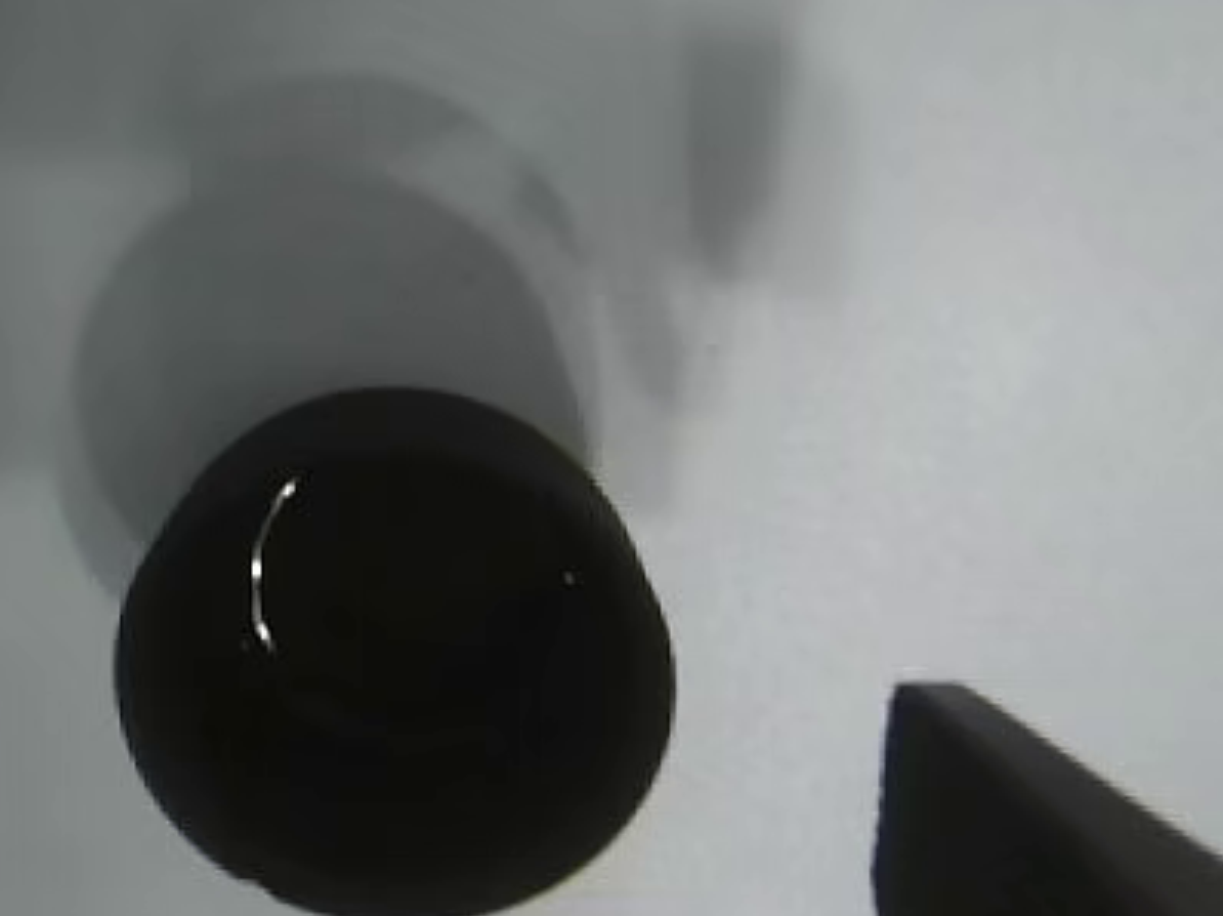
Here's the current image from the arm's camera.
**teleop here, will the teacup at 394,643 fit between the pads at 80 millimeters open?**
yes

